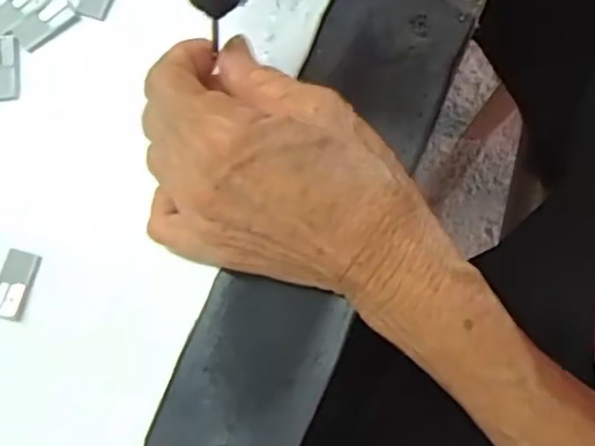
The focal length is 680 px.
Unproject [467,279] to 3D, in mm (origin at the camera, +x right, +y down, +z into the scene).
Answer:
(57, 19, 224)

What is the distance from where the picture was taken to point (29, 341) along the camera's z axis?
0.279 metres

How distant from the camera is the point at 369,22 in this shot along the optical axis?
28.1 centimetres

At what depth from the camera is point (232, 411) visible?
257mm

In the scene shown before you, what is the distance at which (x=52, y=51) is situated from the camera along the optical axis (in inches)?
11.81

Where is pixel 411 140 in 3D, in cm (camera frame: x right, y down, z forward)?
(4.7, -3.4, 27.4)

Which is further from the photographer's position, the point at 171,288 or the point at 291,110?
the point at 171,288

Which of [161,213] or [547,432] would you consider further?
[161,213]

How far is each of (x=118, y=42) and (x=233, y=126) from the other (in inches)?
4.53

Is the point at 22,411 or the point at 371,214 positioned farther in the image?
the point at 22,411

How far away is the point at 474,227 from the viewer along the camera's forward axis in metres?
0.947

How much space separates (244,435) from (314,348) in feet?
0.135

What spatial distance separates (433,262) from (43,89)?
0.186 metres

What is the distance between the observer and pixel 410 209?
0.225 meters

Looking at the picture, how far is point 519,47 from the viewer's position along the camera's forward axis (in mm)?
448

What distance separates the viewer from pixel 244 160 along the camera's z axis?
214 mm

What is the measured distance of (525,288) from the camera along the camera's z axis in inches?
16.63

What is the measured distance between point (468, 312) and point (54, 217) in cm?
17.3

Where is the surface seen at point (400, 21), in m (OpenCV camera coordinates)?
(0.043, -0.084, 0.281)

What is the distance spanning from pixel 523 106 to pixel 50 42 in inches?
11.86

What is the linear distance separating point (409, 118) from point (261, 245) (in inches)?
3.42
